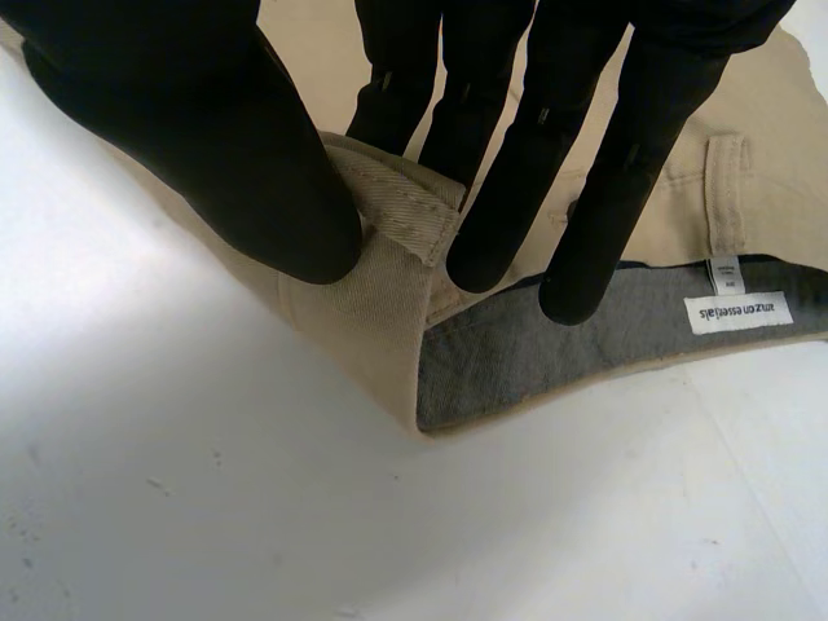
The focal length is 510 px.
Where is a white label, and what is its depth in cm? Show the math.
Position in the image: (719, 313)
Edge pixels: (737, 295), (740, 328)
Span in pixels = sqrt((740 - 737)^2 + (328 - 295)^2) = 33 px
True span: about 1.7 cm
Distance = focal length * true span / span in pixels = 510 * 1.7 / 33 = 26.3 cm
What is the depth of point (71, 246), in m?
0.207
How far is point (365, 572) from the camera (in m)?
0.203
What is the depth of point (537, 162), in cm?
12.7
